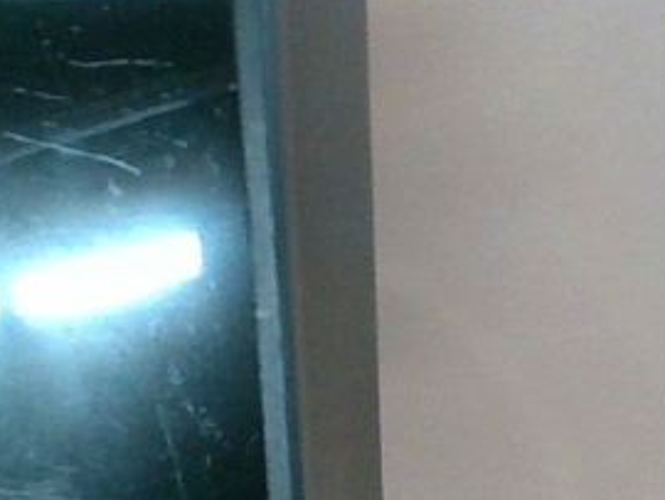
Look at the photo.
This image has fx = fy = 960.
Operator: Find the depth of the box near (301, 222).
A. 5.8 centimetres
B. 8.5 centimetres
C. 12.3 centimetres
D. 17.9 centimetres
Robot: C. 12.3 centimetres
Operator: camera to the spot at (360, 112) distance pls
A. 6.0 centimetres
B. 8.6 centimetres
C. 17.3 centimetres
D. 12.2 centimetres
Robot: C. 17.3 centimetres
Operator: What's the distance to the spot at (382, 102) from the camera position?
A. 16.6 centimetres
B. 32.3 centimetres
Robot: B. 32.3 centimetres
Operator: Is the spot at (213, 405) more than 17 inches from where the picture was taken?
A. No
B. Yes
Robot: A. No
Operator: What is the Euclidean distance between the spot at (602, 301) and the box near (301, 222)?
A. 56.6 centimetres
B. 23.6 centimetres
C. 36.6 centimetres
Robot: B. 23.6 centimetres
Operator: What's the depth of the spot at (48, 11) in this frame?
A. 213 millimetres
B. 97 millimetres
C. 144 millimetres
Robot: A. 213 millimetres
